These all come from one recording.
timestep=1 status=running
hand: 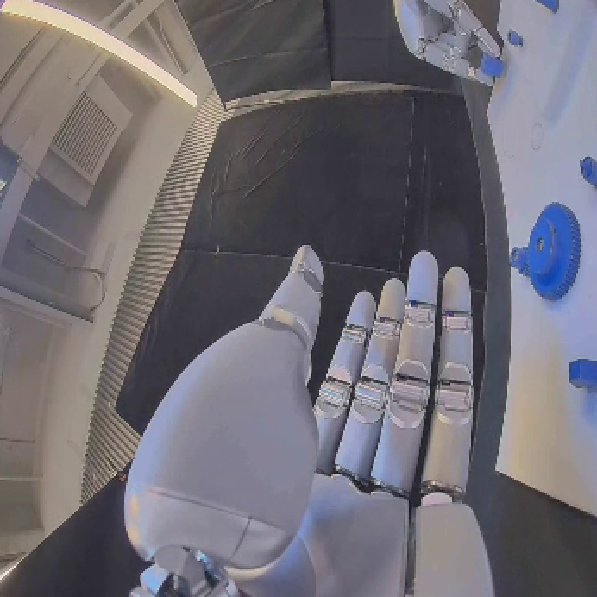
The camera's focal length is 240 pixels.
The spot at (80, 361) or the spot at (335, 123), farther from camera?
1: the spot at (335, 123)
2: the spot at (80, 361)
2: the spot at (80, 361)
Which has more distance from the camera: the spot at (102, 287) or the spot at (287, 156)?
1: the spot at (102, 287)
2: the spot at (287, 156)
1: the spot at (102, 287)
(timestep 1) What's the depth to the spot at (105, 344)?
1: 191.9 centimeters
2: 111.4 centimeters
2: 111.4 centimeters
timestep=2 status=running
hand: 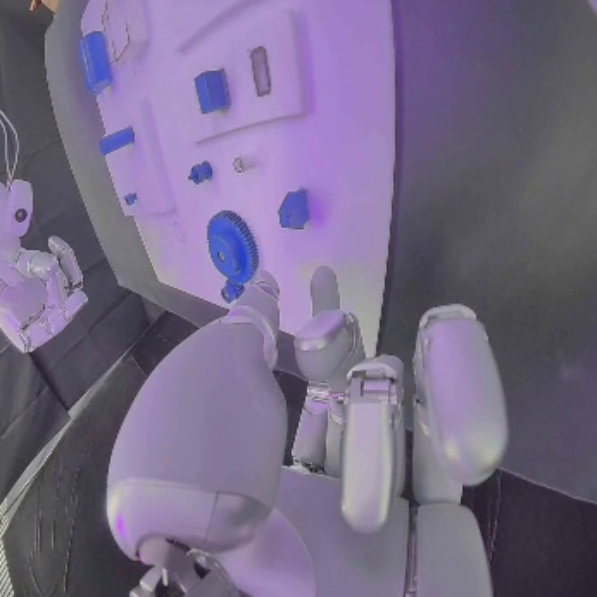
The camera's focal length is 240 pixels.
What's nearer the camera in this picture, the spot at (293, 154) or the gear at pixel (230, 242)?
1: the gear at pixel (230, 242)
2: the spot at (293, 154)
2: the spot at (293, 154)
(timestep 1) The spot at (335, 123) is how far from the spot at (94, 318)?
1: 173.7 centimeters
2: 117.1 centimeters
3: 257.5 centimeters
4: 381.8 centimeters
1: 173.7 centimeters
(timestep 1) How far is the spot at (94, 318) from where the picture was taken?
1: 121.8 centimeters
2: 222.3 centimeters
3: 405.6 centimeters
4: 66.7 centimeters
1: 121.8 centimeters
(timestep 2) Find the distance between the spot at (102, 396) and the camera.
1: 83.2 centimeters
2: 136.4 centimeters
1: 83.2 centimeters
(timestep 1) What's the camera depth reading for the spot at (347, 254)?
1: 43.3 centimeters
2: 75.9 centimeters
2: 75.9 centimeters
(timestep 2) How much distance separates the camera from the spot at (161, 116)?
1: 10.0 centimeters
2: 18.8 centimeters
2: 18.8 centimeters
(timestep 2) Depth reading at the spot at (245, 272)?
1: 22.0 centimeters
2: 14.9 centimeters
1: 22.0 centimeters
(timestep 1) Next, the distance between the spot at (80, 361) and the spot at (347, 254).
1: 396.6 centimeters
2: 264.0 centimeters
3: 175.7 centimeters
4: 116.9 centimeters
3: 175.7 centimeters
